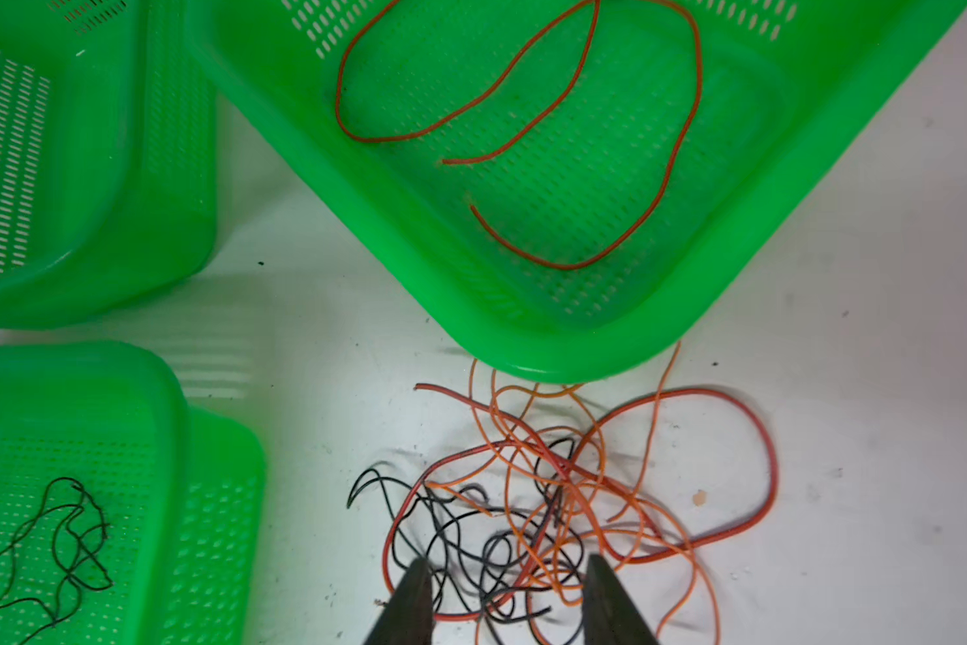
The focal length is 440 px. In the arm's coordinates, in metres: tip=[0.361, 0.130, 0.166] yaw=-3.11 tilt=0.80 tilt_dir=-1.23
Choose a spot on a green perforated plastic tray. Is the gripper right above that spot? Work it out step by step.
Green perforated plastic tray: at (823, 19)
Spot straight below the gripper: (580, 513)
Error right in the image ~ 0.141 m
Error up in the image ~ 0.228 m
Image right, in the arm's axes = (cos(yaw), sin(yaw)) = (cos(-3.11), sin(-3.11)) = (-1.000, -0.032)
Image up, in the arm's axes = (-sin(yaw), cos(yaw)) = (0.032, -1.000)
Move = error right * image right + error up * image up = 0.141 * (-1.000, -0.032) + 0.228 * (0.032, -1.000) = (-0.134, -0.233) m
Goal = tip + move = (0.361, 0.130) + (-0.134, -0.233) = (0.227, -0.103) m
Distance to move = sqrt((-0.134)**2 + (-0.233)**2) = 0.269 m
Lined up (within 0.02 m)? 0.269 >= 0.02, so no
